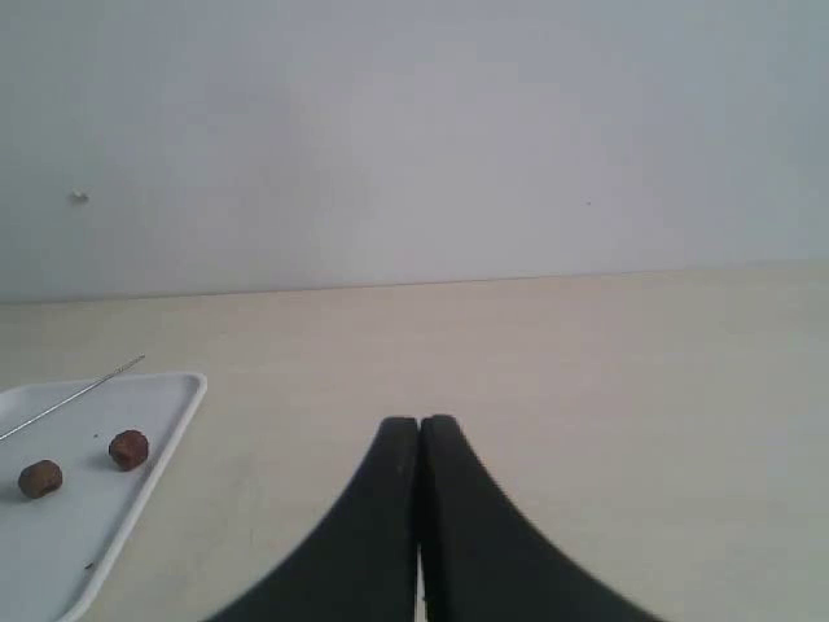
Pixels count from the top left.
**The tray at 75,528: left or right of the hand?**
Left.

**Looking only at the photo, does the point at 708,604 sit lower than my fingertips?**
Yes.

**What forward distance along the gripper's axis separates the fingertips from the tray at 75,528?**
0.226 m.

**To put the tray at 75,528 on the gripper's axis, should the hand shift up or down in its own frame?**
Down.

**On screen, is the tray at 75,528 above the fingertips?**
No.

